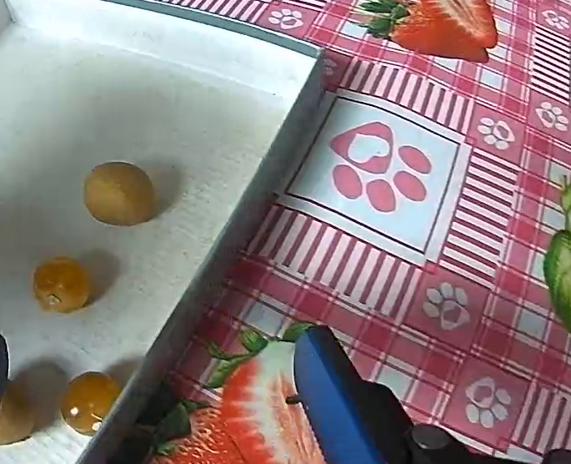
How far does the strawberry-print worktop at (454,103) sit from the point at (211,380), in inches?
6.8 inches
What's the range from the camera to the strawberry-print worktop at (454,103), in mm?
242 millimeters
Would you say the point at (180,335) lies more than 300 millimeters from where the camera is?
nope
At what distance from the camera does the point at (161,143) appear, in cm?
22.3 centimeters
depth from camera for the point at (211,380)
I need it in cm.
17.7 centimeters
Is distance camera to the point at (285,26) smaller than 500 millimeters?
yep
